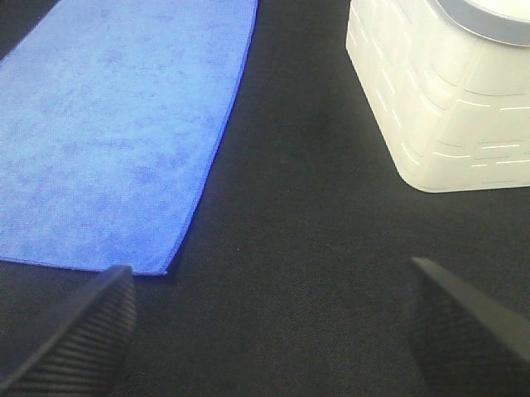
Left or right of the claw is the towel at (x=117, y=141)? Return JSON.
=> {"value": "left"}
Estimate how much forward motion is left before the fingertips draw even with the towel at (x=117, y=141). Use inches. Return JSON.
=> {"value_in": 12.8}
